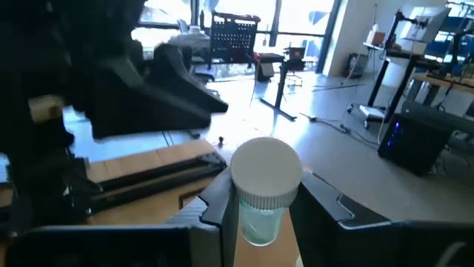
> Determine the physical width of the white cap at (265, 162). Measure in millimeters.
roughly 26 millimeters
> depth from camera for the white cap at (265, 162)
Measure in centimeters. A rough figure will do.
roughly 9 centimeters
